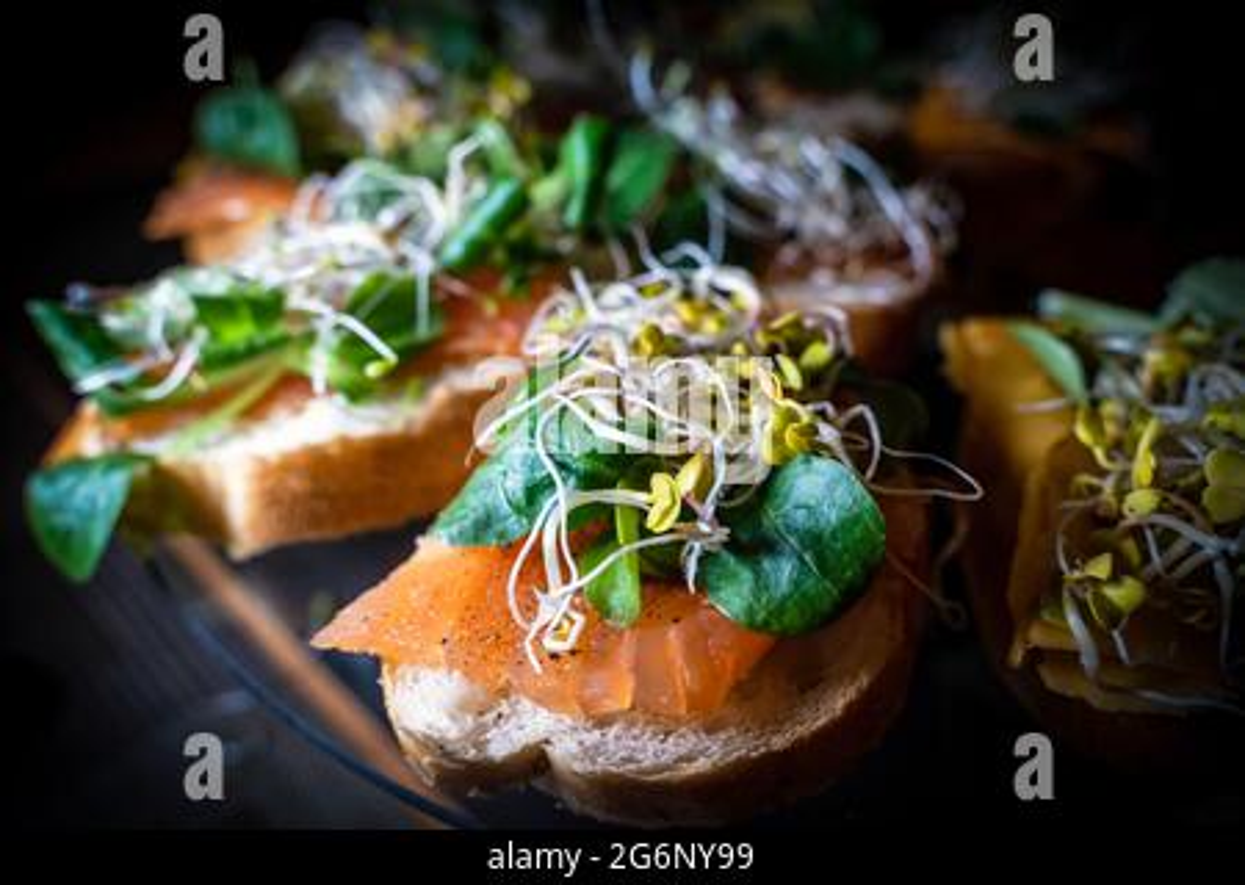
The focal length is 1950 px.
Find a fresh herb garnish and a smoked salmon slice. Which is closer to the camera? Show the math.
Fresh herb garnish: at (78, 507), depth ≈ 30.6 cm
Smoked salmon slice: at (579, 678), depth ≈ 25.6 cm
Comparison: 25.6 < 30.6
Answer: smoked salmon slice
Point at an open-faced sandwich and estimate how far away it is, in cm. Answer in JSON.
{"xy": [665, 560], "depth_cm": 25.7}
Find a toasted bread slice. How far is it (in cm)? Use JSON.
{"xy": [676, 750], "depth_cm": 26.3}
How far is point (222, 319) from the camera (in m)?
0.305
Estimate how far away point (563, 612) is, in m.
0.255
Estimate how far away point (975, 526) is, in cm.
30.5
